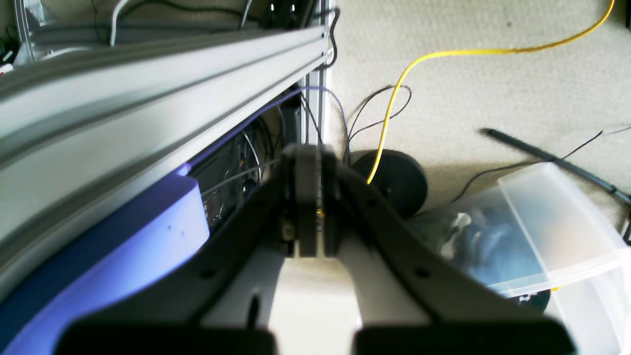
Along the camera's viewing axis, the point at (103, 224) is 5 inches out.
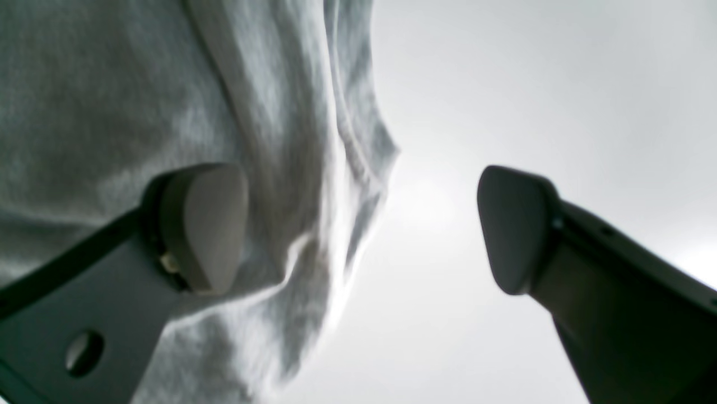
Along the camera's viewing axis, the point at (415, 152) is 8 inches out.
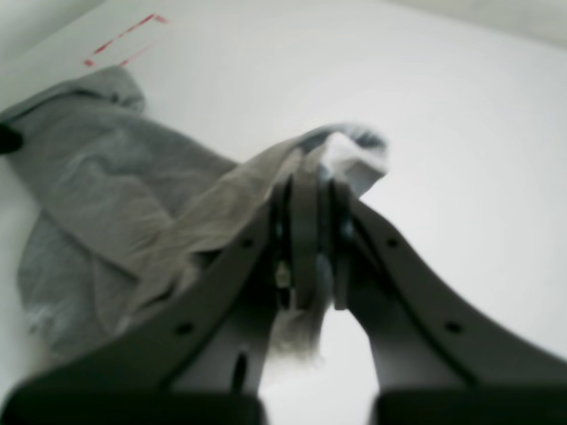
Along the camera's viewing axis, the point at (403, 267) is 3 inches out.
